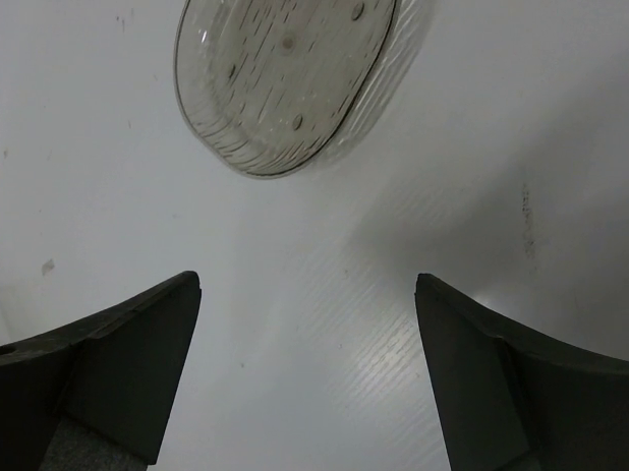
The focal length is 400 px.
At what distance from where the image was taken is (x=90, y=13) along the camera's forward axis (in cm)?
35.3

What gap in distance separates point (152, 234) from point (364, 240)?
0.601 feet

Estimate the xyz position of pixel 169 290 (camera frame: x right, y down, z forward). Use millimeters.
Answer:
(-45, 17, 124)

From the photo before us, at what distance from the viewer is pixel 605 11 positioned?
0.14 m

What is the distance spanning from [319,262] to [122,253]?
0.20m

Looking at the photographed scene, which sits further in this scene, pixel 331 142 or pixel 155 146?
pixel 155 146

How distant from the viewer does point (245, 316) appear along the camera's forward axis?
24.6 cm

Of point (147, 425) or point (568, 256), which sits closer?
point (147, 425)

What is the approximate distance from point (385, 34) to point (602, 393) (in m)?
0.18

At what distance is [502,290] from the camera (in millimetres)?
163

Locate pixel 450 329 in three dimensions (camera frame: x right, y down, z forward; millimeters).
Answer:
(38, 26, 111)

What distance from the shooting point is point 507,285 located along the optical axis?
0.532 ft

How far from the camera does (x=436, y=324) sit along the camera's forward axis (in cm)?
12.3

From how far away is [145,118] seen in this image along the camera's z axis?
307 mm

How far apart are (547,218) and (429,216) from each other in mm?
47

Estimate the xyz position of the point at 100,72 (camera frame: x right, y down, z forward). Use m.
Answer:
(-0.186, -0.141, 0.346)

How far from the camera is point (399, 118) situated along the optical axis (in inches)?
7.36

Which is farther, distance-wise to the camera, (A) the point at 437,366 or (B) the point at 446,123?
(B) the point at 446,123

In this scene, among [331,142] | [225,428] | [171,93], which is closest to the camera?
[331,142]

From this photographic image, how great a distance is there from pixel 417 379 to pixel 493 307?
0.05 metres

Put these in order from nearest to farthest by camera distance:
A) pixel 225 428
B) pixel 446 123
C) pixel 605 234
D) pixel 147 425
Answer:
pixel 147 425, pixel 605 234, pixel 446 123, pixel 225 428

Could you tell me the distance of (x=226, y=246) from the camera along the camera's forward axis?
0.26 m
